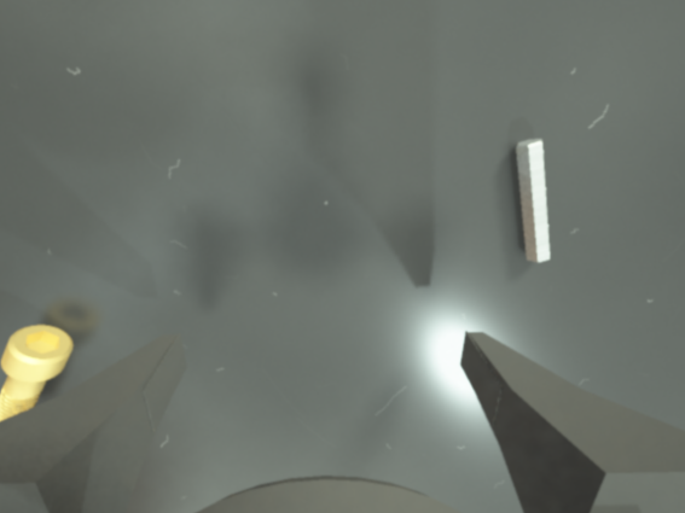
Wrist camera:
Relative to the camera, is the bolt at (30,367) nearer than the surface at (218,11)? no
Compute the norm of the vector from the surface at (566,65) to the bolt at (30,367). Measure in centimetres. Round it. 20
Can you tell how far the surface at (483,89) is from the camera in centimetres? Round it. 11
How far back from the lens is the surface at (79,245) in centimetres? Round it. 12
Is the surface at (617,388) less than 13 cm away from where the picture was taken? no
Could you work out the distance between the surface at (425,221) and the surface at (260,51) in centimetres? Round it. 8
